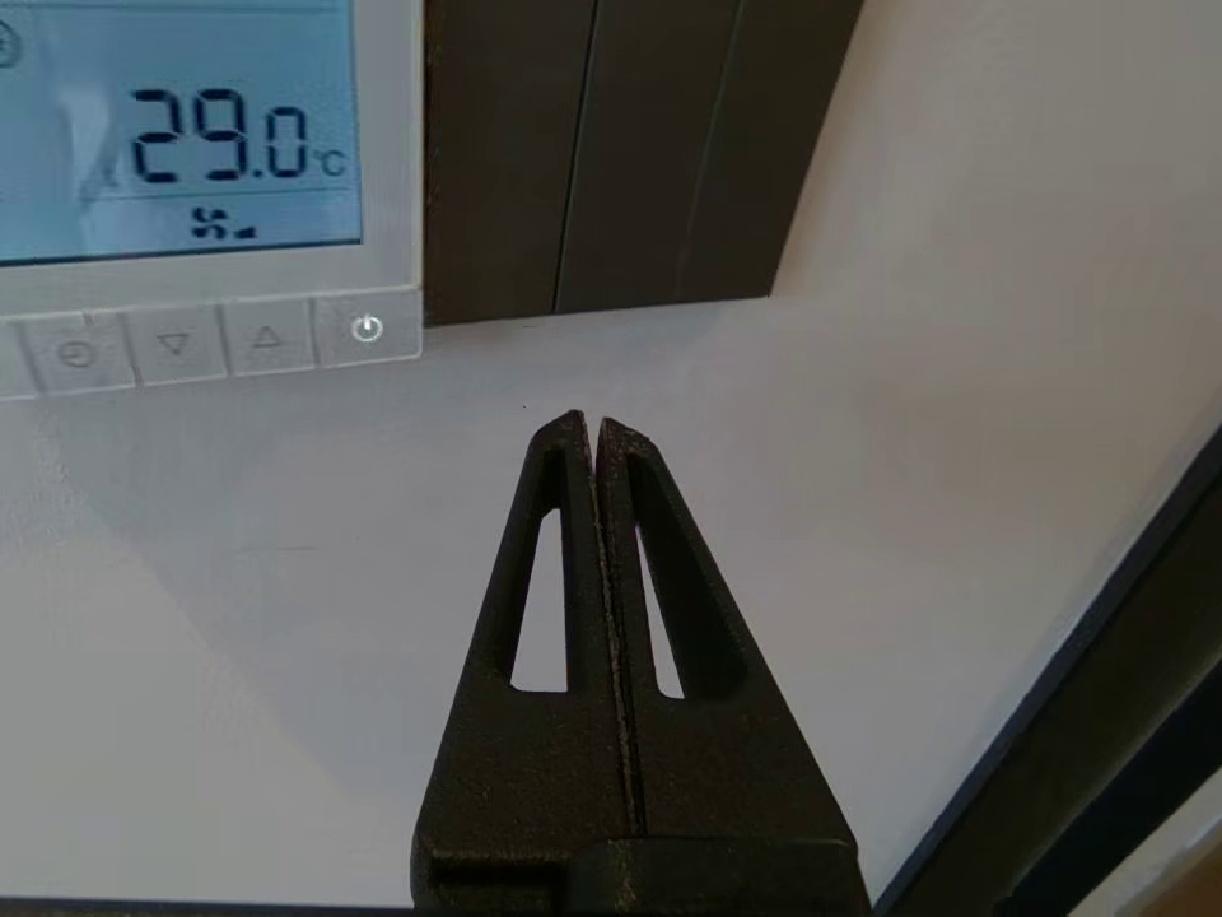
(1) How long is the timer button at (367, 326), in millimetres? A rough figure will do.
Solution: Best guess, 21 mm.
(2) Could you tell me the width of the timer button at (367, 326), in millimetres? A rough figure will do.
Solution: Just about 14 mm.
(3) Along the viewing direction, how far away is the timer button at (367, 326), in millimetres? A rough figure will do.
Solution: Depth: 163 mm.
